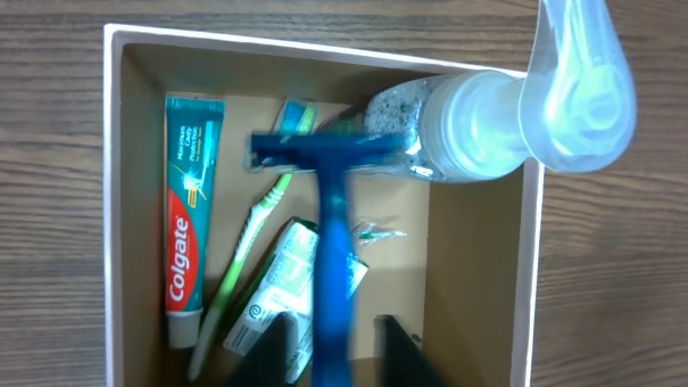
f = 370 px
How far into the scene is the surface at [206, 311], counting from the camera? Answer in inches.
9.1 in
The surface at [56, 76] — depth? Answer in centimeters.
20.3 cm
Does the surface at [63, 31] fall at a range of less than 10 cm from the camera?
Nope
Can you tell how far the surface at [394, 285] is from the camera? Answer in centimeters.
26.9 cm
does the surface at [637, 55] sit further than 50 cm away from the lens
Nope
